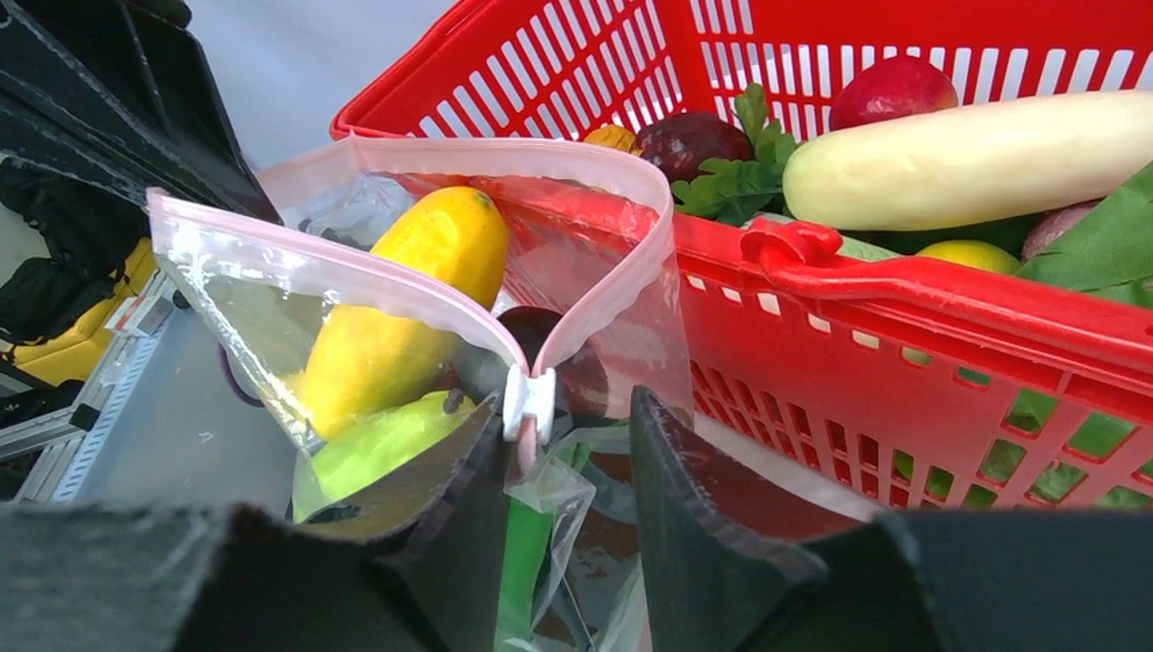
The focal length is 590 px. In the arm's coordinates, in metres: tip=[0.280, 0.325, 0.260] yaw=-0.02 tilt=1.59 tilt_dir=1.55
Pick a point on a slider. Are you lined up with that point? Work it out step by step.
Slider: at (526, 402)
Spot straight below the gripper: (572, 401)
Offset right in the picture ≈ -0.004 m
Offset up in the picture ≈ -0.010 m
Picture right, in the arm's axes = (cos(yaw), sin(yaw)) = (cos(-0.02), sin(-0.02)) = (1.000, -0.020)
Picture up, in the arm's axes = (-sin(yaw), cos(yaw)) = (0.020, 1.000)
Move = offset right × picture right + offset up × picture up = -0.004 × (1.000, -0.020) + (-0.010) × (0.020, 1.000) = (-0.004, -0.010) m
Goal = tip + move = (0.280, 0.325) + (-0.004, -0.010) = (0.276, 0.315) m
Length of the move = √((-0.004)² + (-0.010)²) = 0.011 m
Lined up (within 0.02 m)? 0.011 < 0.02, so yes
